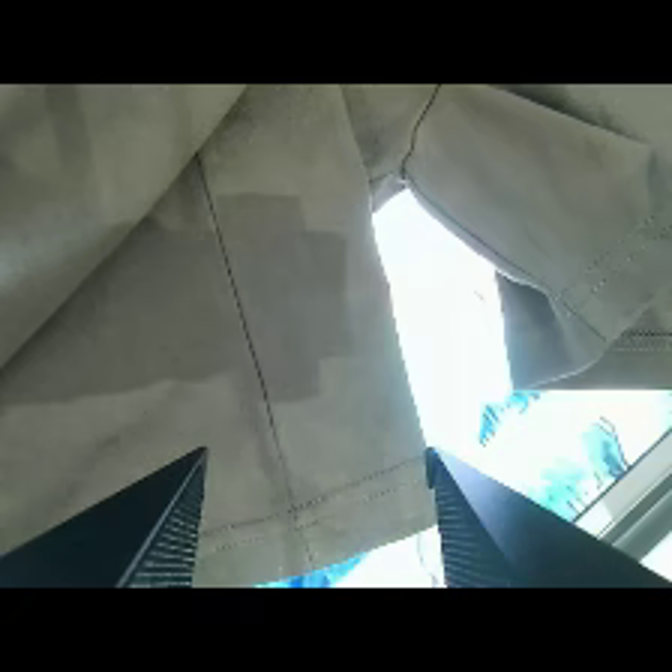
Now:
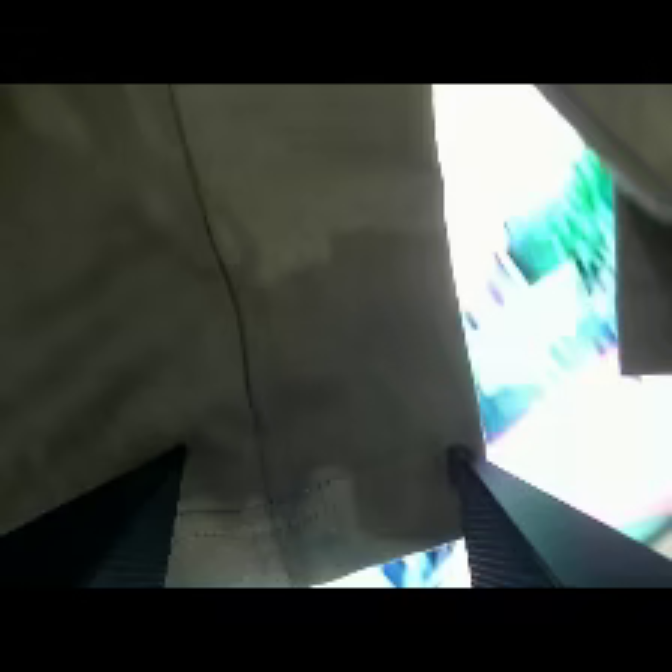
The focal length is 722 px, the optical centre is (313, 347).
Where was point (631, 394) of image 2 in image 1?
[523, 417]
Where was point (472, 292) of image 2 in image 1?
[409, 353]
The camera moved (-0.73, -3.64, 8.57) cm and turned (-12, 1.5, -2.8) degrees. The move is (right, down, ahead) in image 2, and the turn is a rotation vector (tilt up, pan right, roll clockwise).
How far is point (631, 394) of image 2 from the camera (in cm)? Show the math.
Same point in image 1: (523, 417)
Lens distortion: small
Without the rotation = (523, 417) rotated by (12, -1.5, 2.8) degrees = (503, 275)
Parallax in x = 503 - 631 = -128 px
Pixels from centre = 503 - 313 = 190 px
Depth = (focal length * move right - pixels from centre * move ahead) / parallax = (722 * (-0.73) - 190 * 8.57) / (-128) = (-527.06 - 1628.3) / (-128) = -2155.36 / (-128) = 16.8 cm
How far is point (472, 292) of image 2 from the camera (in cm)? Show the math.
Same point in image 1: (409, 353)
Lens distortion: small
Without the rotation = (409, 353) rotated by (12, -1.5, 2.8) degrees = (395, 204)
Parallax in y = 204 - 292 = -88 px
Pixels from centre = 204 - 347 = -143 px
Depth = (focal length * move down - pixels from centre * move ahead) / parallax = (722 * (-3.64) - (-143) * 8.57) / (-88) = (-2628.08 - (-1225.51)) / (-88) = -1402.57 / (-88) = 15.9 cm
